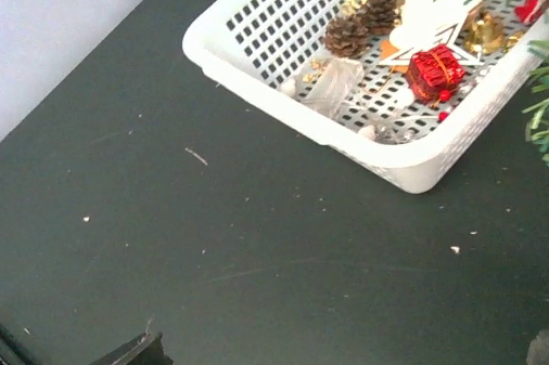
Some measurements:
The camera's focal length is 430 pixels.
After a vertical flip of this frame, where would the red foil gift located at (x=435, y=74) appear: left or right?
Right

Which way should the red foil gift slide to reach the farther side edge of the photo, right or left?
Left

